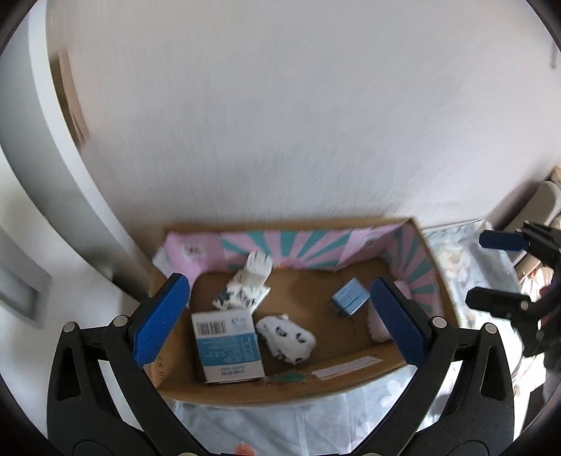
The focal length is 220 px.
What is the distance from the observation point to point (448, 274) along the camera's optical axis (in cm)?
27.4

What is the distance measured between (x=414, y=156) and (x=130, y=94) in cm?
24.2

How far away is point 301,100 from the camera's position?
0.129 metres

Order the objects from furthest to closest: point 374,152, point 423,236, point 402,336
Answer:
1. point 423,236
2. point 374,152
3. point 402,336

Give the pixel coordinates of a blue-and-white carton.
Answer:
[227,344]

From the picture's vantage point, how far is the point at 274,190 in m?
0.187

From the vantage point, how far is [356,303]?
223mm

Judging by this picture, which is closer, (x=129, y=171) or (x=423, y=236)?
(x=129, y=171)

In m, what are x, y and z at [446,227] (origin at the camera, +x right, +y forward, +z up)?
(0.287, 0.291, -0.013)

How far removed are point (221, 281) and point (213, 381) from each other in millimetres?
130

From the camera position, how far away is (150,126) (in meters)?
0.121

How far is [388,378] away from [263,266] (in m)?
0.204

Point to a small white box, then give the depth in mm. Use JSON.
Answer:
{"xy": [259, 267], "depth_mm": 217}

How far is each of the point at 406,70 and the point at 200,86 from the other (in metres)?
0.146

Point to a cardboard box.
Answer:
[281, 389]

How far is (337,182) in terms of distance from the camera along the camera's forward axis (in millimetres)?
190

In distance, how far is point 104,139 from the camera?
0.115 m

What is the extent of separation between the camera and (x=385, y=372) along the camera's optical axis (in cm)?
13.5

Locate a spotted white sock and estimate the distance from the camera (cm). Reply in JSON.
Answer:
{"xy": [286, 336], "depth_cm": 20.8}

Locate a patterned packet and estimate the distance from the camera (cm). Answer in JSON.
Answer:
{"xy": [238, 295], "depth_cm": 20.9}

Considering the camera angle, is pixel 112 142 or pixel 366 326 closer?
pixel 112 142

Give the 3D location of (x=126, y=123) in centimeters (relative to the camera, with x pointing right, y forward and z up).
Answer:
(-10.6, 11.3, 6.7)

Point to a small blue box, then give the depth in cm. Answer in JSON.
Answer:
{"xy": [350, 297], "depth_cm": 22.6}
